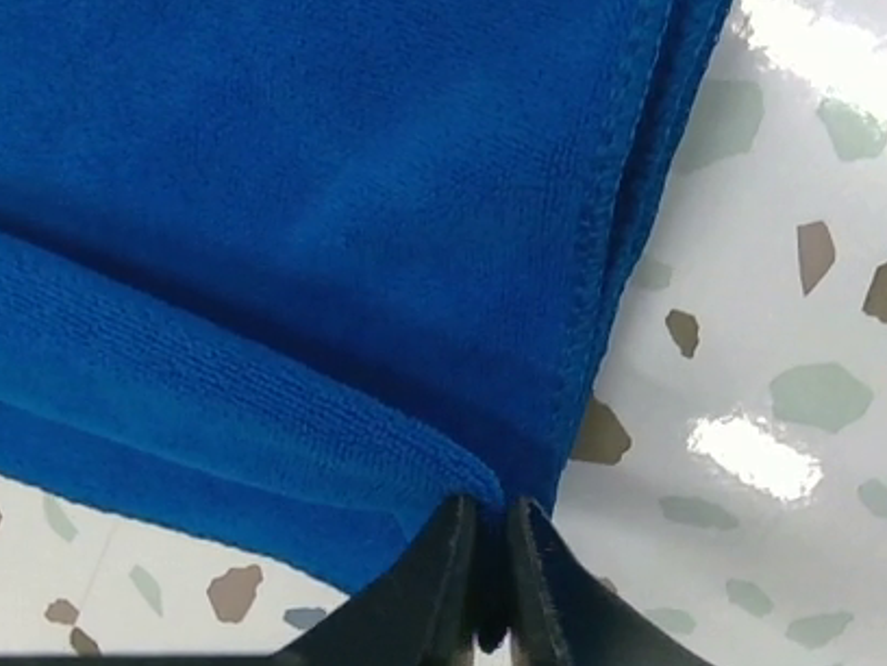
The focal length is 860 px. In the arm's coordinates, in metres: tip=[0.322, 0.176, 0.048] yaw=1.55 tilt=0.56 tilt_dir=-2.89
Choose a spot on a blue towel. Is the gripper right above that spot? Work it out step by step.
Blue towel: at (222, 203)
Spot straight below the gripper: (489, 516)
Error right in the image ~ -0.055 m
Error up in the image ~ 0.051 m
Image right, in the arm's axes = (cos(yaw), sin(yaw)) = (cos(1.55), sin(1.55)) = (0.021, 1.000)
Image up, in the arm's axes = (-sin(yaw), cos(yaw)) = (-1.000, 0.021)
Move = error right * image right + error up * image up = -0.055 * (0.021, 1.000) + 0.051 * (-1.000, 0.021) = (-0.052, -0.054) m
Goal = tip + move = (0.322, 0.176) + (-0.052, -0.054) = (0.270, 0.122) m
Distance to move = sqrt((-0.052)**2 + (-0.054)**2) = 0.075 m
Lined up (within 0.02 m)? 0.075 >= 0.02, so no
